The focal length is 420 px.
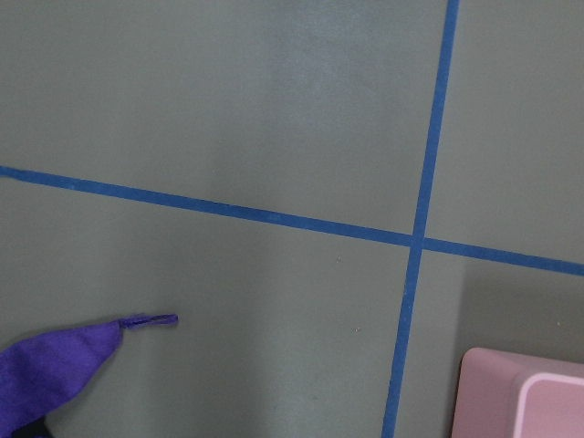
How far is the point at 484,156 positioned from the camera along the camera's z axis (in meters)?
0.353

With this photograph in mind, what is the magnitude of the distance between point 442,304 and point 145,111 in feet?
0.958

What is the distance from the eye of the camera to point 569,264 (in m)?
0.350

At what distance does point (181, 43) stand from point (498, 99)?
27.2cm

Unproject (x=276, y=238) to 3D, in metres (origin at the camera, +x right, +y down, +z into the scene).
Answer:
(-0.014, 0.017, 0.347)

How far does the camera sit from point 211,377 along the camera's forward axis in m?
0.340

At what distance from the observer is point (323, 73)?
0.355 metres

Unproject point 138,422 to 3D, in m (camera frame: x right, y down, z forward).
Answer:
(-0.124, 0.164, 0.337)

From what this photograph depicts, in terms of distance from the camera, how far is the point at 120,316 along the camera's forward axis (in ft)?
1.122

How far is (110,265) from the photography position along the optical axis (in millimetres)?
344

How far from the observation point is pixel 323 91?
13.95 inches

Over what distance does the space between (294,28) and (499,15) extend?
17.7 centimetres

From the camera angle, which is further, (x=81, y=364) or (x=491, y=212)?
(x=491, y=212)

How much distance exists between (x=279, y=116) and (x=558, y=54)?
245 millimetres

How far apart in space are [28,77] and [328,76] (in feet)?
0.824

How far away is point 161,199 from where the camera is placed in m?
0.347

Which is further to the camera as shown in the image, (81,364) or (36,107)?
(36,107)

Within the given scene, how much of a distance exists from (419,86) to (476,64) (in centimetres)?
5.3

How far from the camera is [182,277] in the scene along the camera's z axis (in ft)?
1.128

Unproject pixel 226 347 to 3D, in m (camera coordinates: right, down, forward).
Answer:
(-0.054, 0.105, 0.341)
